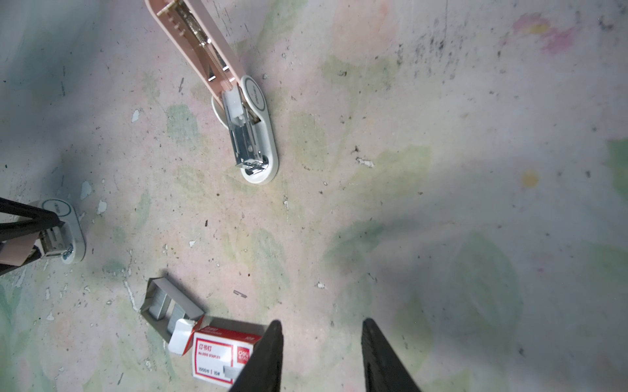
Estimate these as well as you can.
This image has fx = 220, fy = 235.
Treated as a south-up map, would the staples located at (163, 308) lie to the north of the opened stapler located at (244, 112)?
yes
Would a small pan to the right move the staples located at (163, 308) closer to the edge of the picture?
yes
